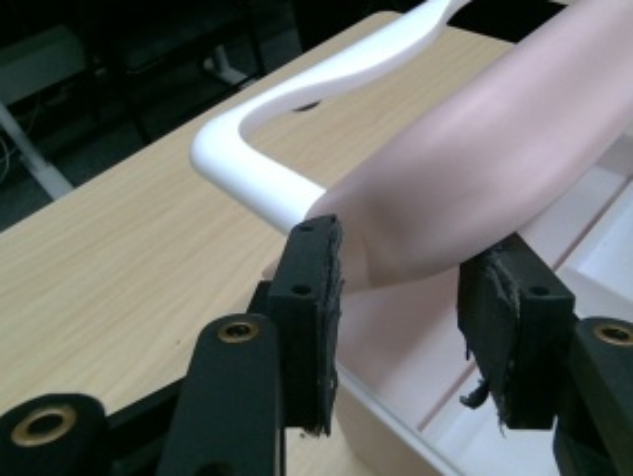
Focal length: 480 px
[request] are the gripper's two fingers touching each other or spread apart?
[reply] they're spread apart with a gap between them.
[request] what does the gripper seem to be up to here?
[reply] it seems to be handling a smooth pinkish object right by a pale box or tray.
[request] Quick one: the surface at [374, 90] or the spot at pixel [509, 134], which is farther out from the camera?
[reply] the surface at [374, 90]
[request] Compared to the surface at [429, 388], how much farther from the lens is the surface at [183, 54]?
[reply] 108.2 cm
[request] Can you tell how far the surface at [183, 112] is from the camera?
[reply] 184.3 cm
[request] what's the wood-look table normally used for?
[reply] working at or putting things on
